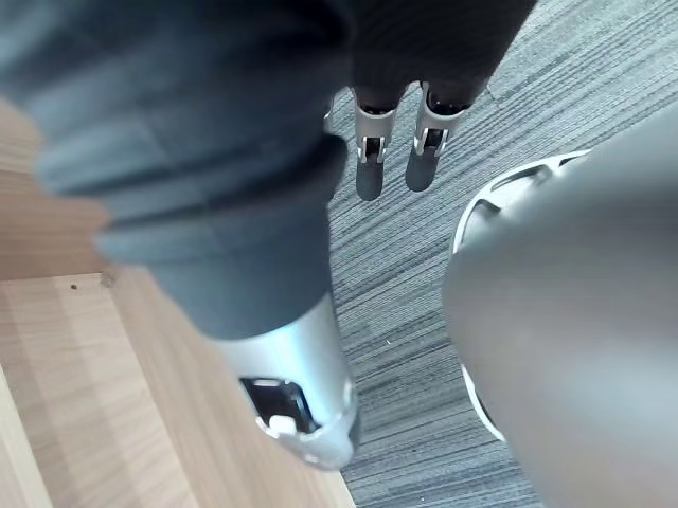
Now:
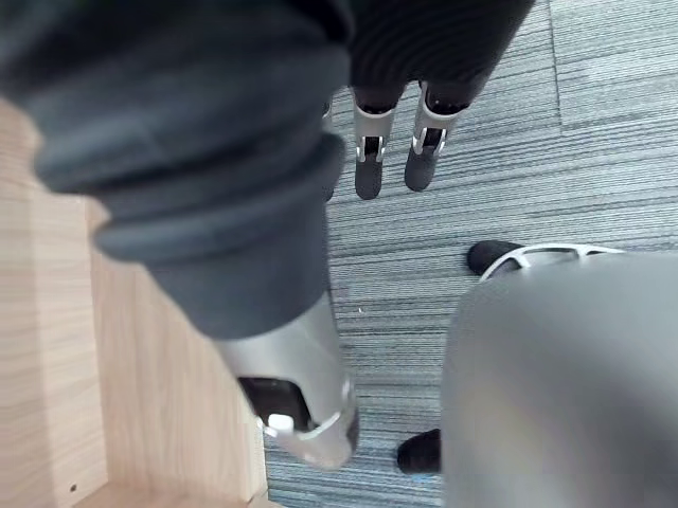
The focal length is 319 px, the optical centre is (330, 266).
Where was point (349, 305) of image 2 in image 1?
[372, 343]
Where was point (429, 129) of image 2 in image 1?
on the gripper
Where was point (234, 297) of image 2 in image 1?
on the gripper
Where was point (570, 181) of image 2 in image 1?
[527, 147]
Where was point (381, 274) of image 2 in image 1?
[393, 301]
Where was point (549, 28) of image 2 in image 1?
hidden
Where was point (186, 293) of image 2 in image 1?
on the gripper
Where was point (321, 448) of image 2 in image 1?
on the gripper
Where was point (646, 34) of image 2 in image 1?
out of view
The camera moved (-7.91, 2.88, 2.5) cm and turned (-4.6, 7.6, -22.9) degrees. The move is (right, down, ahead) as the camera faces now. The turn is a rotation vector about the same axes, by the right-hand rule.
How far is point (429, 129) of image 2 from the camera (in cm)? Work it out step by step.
In image 1: it moves with the camera, so can't triangulate
Estimated depth ~ 14.2 cm
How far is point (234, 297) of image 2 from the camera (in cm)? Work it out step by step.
In image 1: it moves with the camera, so can't triangulate
Estimated depth ~ 6.4 cm
